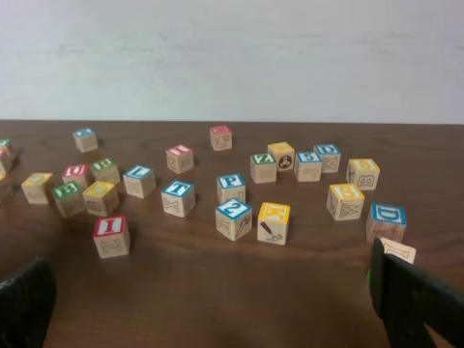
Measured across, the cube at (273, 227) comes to 2.9 cm.
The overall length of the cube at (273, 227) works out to 4.1 cm.
